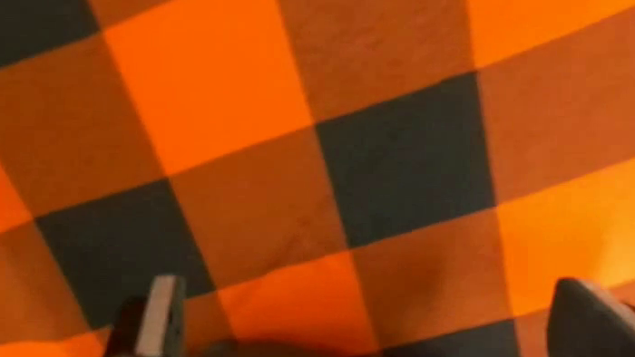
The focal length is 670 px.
the spot at pixel x=285, y=262 distance from viewpoint - 19.1 centimeters
nearer item, the spot at pixel x=377, y=301 vs the spot at pixel x=411, y=33 - The spot at pixel x=411, y=33
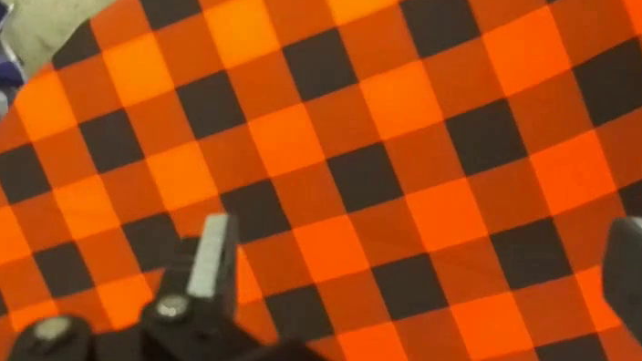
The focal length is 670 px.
the spot at pixel x=226, y=232 distance from viewpoint - 14.8 centimeters
nearer item, the spot at pixel x=574, y=130 vs the spot at pixel x=138, y=238 - The spot at pixel x=574, y=130
